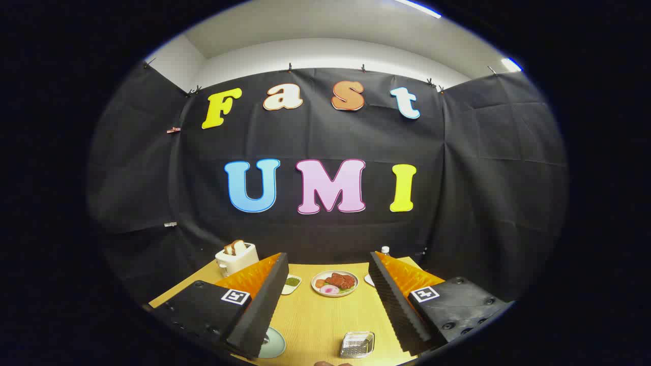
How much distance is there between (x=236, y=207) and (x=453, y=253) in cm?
137.6

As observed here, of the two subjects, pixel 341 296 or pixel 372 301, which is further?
pixel 341 296

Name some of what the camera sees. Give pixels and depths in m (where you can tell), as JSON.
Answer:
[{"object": "small green dish", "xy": [291, 283], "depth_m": 0.626}, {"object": "pale plate", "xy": [272, 342]}, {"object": "wire holder", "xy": [357, 344]}, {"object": "toaster", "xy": [236, 257], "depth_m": 0.589}, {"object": "wooden table", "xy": [315, 320]}]

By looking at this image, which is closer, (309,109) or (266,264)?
(266,264)

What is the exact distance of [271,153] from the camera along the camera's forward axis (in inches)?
33.60

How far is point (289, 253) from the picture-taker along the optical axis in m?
0.904

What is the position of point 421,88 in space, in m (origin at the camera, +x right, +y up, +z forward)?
(0.681, 0.857, 0.856)

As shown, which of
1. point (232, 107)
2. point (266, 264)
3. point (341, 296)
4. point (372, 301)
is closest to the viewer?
point (266, 264)

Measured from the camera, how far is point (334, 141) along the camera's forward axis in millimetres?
868

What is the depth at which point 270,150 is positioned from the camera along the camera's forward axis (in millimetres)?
852

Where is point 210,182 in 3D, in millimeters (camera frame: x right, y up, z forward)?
(-732, 54, 843)

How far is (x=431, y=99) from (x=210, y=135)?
1.543 metres

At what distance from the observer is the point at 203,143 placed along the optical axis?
81.6cm

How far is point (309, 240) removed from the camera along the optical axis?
0.904 m

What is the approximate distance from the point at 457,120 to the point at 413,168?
0.530 m

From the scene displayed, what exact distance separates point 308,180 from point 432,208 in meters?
0.805

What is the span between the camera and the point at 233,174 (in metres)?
0.848

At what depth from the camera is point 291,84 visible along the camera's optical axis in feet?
2.681
